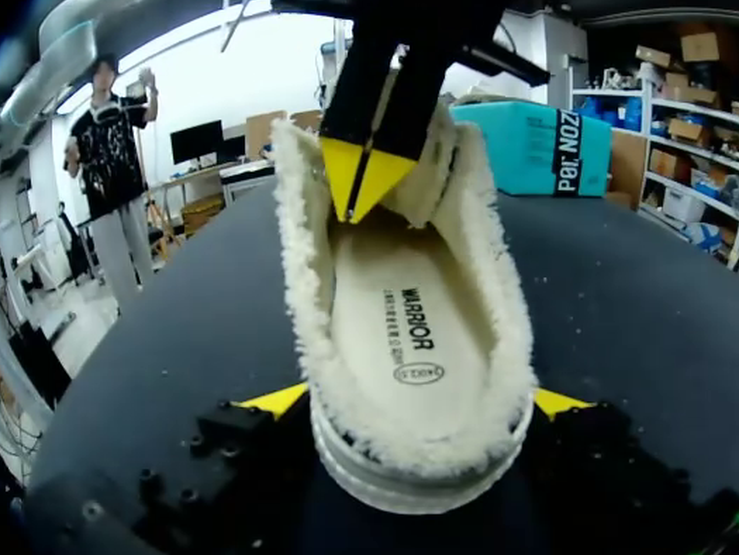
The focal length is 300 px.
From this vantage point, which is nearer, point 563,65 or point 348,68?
point 348,68

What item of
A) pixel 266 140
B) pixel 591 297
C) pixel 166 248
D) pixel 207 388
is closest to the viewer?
pixel 207 388

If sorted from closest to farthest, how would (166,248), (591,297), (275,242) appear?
(591,297) < (275,242) < (166,248)

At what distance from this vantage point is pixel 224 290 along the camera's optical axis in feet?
0.712

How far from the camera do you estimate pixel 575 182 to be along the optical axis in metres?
0.391

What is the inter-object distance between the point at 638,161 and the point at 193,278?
2441mm

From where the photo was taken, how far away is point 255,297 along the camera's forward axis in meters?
0.203

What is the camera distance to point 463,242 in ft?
0.367

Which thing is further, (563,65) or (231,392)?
(563,65)

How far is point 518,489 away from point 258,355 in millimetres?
137

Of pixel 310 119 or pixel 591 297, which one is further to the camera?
pixel 310 119

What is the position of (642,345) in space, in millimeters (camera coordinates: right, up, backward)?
(155, -41, -112)

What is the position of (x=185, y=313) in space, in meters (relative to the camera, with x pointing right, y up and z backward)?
(-0.142, -0.027, -0.193)

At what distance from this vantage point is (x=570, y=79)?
8.452 ft

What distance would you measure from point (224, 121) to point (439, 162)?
11.266ft

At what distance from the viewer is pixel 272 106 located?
2662 mm

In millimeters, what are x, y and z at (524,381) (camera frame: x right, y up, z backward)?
(41, -29, -69)

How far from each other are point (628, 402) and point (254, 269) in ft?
0.904

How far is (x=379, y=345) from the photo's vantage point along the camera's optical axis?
96 millimetres

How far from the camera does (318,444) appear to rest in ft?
0.254

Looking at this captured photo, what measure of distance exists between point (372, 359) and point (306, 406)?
0.029 meters

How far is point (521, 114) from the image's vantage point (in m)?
0.337

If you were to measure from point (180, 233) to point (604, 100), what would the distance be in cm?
502.8
